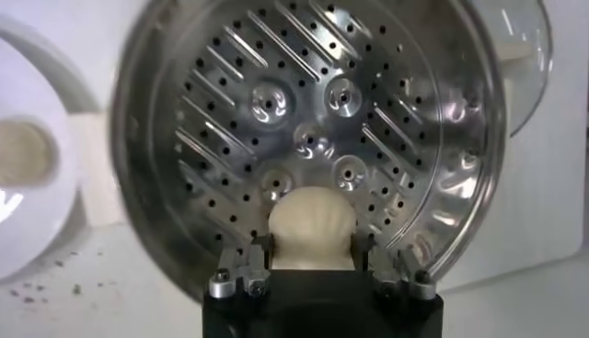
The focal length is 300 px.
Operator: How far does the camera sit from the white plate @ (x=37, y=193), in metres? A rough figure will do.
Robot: Roughly 0.35 m from the viewpoint.
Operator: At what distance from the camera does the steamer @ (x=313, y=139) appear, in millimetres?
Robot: Somewhere near 287 mm.
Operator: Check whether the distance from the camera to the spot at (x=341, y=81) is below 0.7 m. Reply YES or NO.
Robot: YES
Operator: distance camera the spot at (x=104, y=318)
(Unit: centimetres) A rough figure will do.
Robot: Close to 40 cm.
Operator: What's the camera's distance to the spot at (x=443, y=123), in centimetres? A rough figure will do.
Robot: Maybe 31 cm.
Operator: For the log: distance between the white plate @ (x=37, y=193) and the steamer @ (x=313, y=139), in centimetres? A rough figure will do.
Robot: Roughly 33 cm.
